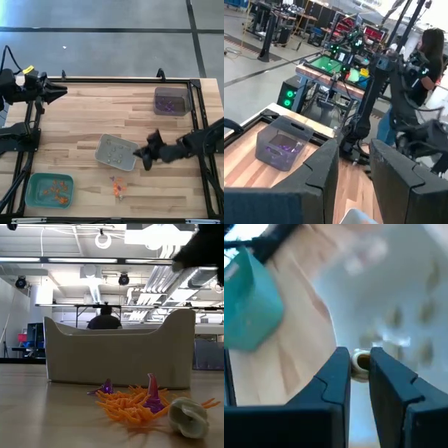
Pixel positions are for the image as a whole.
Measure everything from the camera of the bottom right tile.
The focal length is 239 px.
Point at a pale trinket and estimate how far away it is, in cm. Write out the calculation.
Position in the image: (359, 363)
Opposite edges: (359, 381), (361, 349)
Size in the image = √((361 - 359)² + (381 - 349)²) = 32 px
Physical size ≈ 1.3 cm
Distance = focal length · physical size / size in the image = 239 · 1.3 / 32 = 9.7 cm
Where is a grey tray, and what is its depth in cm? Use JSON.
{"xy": [446, 323], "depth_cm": 24.9}
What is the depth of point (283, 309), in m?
0.43
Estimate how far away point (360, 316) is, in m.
0.33
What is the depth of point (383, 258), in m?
0.35
